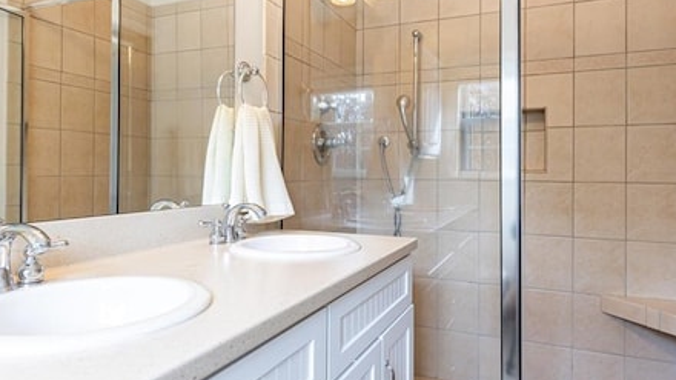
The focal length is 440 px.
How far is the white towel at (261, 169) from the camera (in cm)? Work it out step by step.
Edges: (241, 103), (270, 221)
Physical span ≈ 41.2 cm
Span in pixels = sqrt((270 - 241)^2 + (221 - 103)^2) = 122 px
Distance = focal length * physical span / span in pixels = 440 * 41.2 / 122 = 148.6 cm
